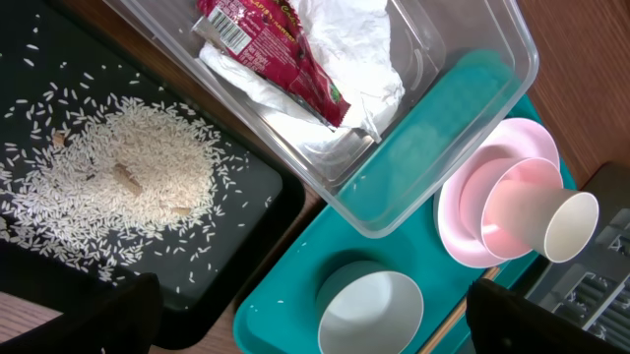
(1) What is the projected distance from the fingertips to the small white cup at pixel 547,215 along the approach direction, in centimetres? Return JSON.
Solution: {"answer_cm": 19.1}
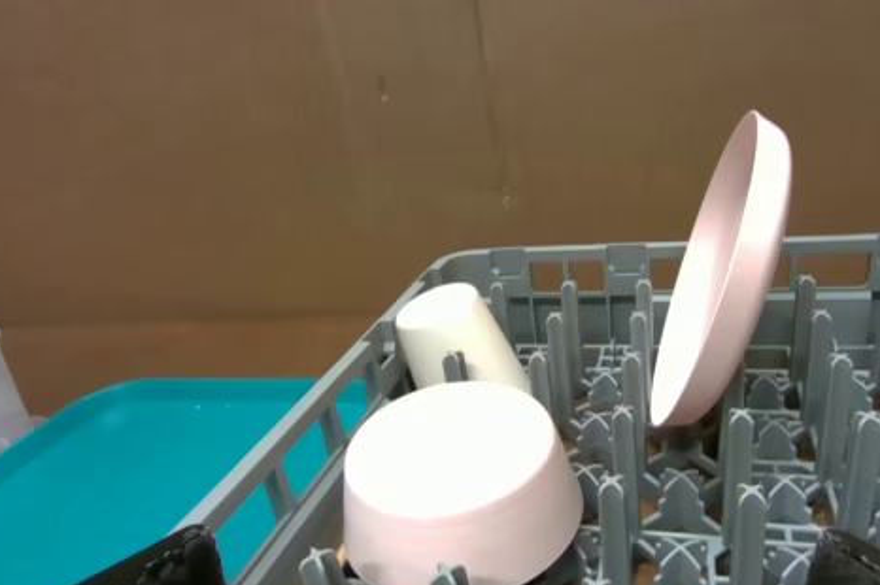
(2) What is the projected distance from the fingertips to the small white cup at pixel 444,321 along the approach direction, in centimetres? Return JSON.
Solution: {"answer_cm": 27.0}
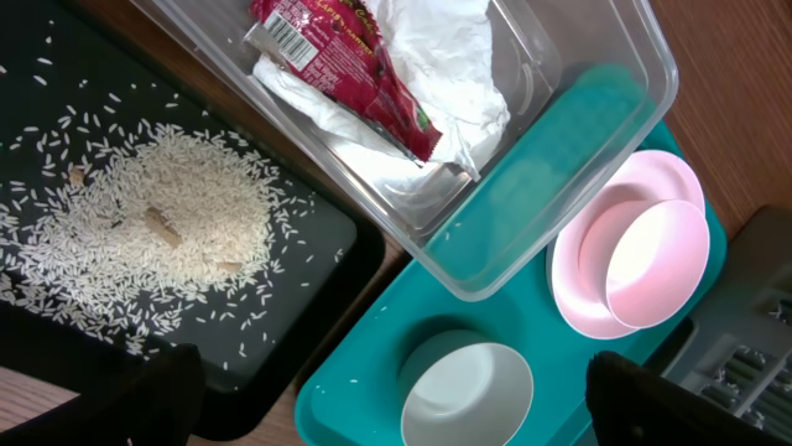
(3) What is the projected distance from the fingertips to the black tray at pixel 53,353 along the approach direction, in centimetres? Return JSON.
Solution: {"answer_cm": 12.3}
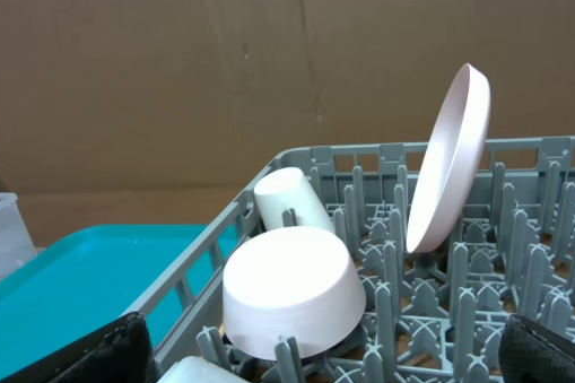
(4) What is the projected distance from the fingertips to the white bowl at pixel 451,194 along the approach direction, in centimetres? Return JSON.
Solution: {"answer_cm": 16.7}
